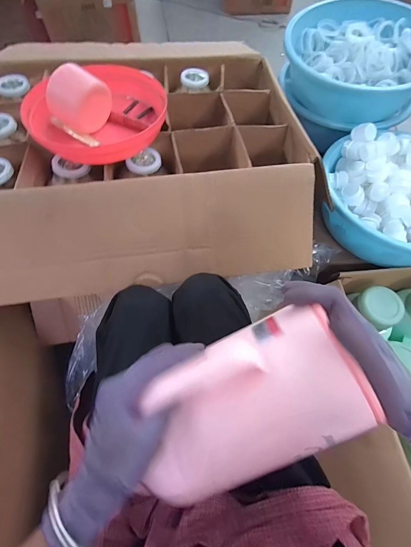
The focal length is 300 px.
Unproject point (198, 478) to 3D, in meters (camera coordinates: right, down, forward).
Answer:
(-0.006, 0.177, 0.262)

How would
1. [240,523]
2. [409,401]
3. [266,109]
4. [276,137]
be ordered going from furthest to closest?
[266,109], [276,137], [240,523], [409,401]

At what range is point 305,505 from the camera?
0.35m

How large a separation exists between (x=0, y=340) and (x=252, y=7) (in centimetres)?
213.0

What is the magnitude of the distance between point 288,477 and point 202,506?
4.56 inches

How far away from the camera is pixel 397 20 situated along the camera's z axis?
0.69m

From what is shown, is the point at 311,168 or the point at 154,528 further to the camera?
the point at 311,168

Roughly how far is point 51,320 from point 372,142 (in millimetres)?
831

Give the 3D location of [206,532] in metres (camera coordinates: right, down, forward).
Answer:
(0.001, 0.303, 0.358)

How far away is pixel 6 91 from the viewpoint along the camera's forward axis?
574 mm

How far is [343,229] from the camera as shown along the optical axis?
0.62m

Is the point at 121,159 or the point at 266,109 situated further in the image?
the point at 266,109

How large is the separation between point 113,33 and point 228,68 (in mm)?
985

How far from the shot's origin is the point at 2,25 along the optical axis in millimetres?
1315

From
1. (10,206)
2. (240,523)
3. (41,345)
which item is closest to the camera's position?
(240,523)

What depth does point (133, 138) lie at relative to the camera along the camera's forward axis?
0.47m

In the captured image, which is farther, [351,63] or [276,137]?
[351,63]

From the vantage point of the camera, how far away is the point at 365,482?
18.83 inches

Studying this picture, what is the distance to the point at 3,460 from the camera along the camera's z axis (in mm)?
540

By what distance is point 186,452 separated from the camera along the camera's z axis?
10.17 inches

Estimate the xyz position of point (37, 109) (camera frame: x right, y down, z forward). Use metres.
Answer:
(-0.280, -0.276, 0.489)

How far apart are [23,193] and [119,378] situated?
341 mm

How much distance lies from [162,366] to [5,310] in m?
0.51
